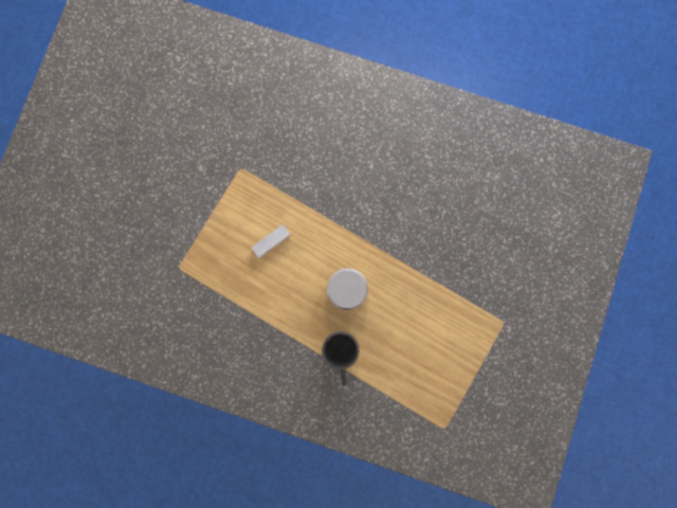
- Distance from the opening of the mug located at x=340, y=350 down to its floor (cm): 8 centimetres
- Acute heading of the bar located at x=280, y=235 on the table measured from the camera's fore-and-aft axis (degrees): 57 deg
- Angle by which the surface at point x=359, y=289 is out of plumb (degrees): 90 deg
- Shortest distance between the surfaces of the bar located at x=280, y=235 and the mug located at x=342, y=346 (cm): 22 centimetres
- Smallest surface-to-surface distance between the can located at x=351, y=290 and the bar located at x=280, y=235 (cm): 12 centimetres
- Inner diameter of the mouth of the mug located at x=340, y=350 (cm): 6 centimetres
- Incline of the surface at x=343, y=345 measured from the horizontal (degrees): 0 deg
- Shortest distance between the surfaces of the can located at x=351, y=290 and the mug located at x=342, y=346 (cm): 4 centimetres
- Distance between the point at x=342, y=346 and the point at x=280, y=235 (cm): 26 centimetres
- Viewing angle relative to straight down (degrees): 6 deg
